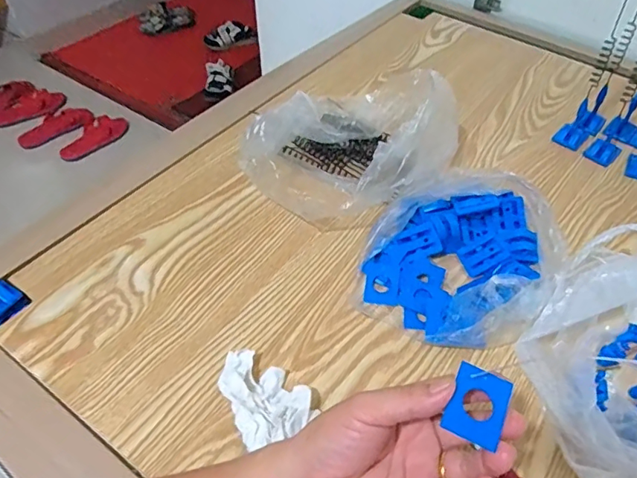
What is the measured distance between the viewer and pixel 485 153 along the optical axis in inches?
24.24

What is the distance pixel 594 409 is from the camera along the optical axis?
358mm

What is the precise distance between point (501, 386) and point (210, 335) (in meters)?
0.263

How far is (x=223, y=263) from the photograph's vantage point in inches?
19.78

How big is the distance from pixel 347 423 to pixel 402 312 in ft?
0.613

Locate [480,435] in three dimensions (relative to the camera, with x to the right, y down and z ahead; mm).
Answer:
(87, 106, 264)

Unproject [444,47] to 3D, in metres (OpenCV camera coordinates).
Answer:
(0.203, -0.309, 0.793)

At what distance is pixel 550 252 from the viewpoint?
0.475m

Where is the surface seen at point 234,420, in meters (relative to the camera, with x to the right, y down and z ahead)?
(-0.066, 0.142, 0.397)

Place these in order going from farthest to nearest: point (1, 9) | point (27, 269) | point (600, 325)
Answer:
1. point (1, 9)
2. point (27, 269)
3. point (600, 325)

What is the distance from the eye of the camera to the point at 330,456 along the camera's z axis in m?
0.285

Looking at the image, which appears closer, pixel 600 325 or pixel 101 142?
pixel 600 325

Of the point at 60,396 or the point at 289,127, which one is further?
the point at 289,127

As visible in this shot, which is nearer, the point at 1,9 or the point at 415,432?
the point at 415,432

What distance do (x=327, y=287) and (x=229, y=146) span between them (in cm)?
24.5

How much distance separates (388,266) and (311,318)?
0.303 ft

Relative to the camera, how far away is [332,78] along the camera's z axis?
72.5 centimetres

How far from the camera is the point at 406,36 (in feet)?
2.686

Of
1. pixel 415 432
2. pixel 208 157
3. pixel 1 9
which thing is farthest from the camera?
pixel 1 9

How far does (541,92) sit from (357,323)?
481 mm

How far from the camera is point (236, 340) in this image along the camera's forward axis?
1.466 feet

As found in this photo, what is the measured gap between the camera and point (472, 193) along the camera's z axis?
0.515 m
